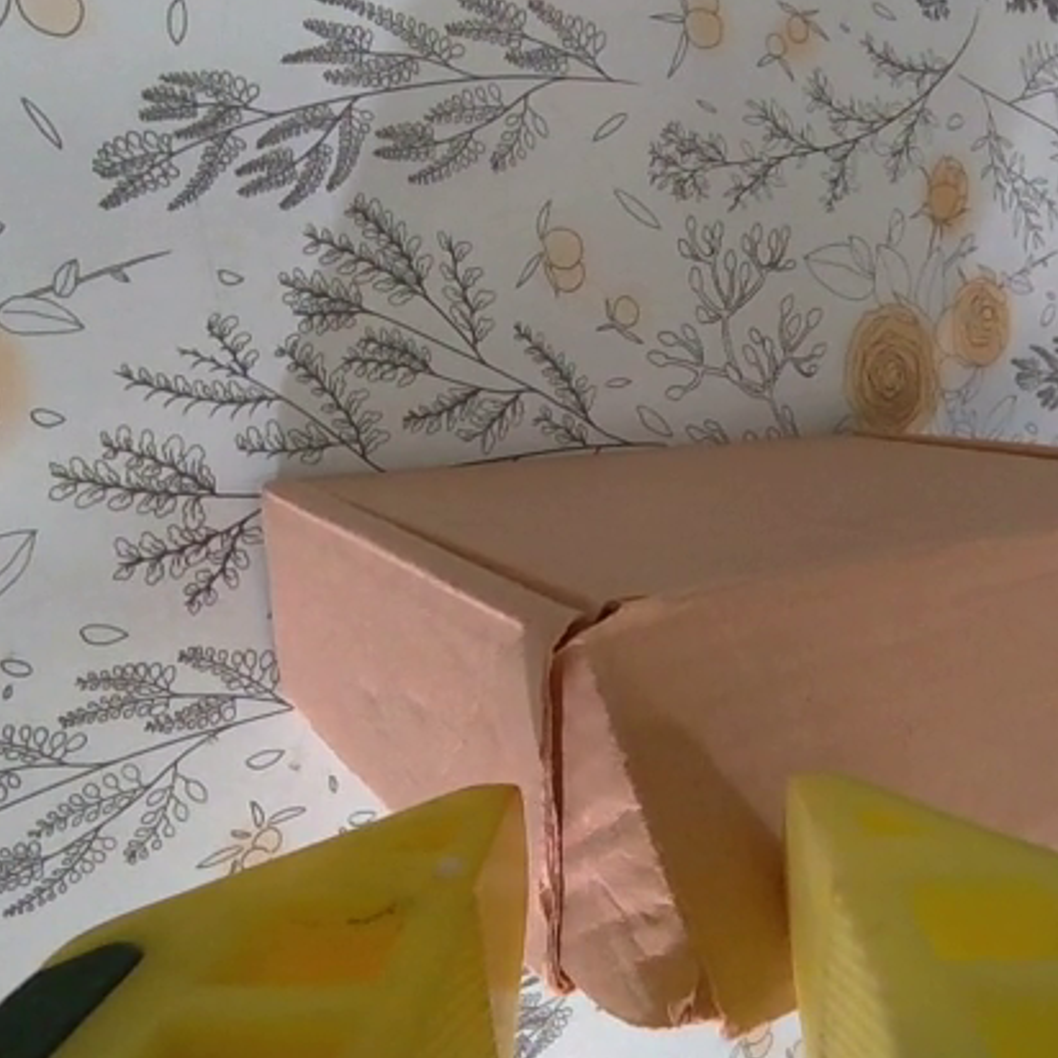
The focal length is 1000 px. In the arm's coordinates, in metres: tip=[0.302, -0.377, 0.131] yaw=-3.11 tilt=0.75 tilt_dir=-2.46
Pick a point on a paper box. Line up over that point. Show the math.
Paper box: at (1046, 643)
Spot straight below the gripper: (653, 829)
Error right in the picture ≈ 0.062 m
Error up in the picture ≈ 0.009 m
Picture right, in the arm's axes = (cos(yaw), sin(yaw)) = (cos(-3.11), sin(-3.11)) = (-1.000, -0.032)
Picture up, in the arm's axes = (-sin(yaw), cos(yaw)) = (0.032, -1.000)
Move = error right × picture right + error up × picture up = 0.062 × (-1.000, -0.032) + 0.009 × (0.032, -1.000) = (-0.062, -0.011) m
Target = tip + move = (0.302, -0.377) + (-0.062, -0.011) = (0.240, -0.388) m
Distance to move = √((-0.062)² + (-0.011)²) = 0.063 m
Lined up before moving (within 0.02 m)? 0.063 ≥ 0.02, so no
